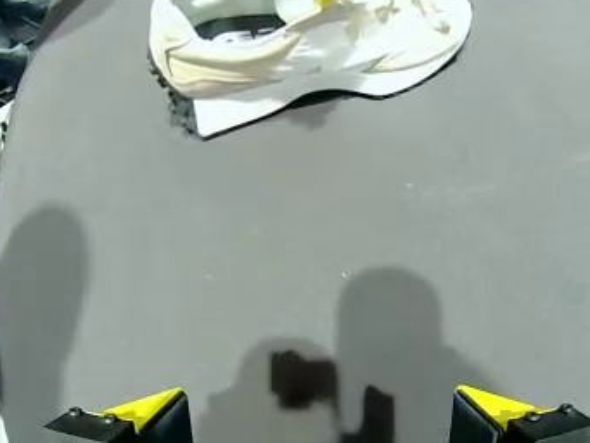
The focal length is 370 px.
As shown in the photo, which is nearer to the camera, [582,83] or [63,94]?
[582,83]

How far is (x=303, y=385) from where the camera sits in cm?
23.2

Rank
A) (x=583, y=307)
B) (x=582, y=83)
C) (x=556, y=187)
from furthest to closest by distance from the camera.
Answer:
(x=582, y=83) > (x=556, y=187) > (x=583, y=307)

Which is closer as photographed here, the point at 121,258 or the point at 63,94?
the point at 121,258

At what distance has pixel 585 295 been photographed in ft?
0.755

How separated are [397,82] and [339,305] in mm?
193

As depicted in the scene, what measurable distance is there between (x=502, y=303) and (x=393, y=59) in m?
0.211

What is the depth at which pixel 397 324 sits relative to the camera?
0.789 feet

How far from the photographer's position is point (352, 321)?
24.4 cm

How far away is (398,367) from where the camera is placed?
0.755ft

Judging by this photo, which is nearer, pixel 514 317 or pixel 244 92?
pixel 514 317

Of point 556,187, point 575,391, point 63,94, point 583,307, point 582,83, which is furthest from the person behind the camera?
point 63,94

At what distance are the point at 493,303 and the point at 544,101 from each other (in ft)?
0.722

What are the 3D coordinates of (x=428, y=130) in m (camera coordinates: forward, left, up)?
(0.290, -0.111, 0.079)

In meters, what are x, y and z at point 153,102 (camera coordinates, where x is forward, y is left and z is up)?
(0.326, 0.138, 0.117)

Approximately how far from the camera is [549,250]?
24.6 cm

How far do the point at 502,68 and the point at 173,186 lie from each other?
1.100 ft

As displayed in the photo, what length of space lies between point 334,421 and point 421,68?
0.292m

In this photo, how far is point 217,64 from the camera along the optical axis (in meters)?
0.241

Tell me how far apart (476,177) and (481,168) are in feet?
0.035

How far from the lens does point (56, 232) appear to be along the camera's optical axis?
291mm

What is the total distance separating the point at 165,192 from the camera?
0.955 feet

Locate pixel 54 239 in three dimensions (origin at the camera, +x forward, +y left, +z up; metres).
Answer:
(0.289, 0.224, -0.010)
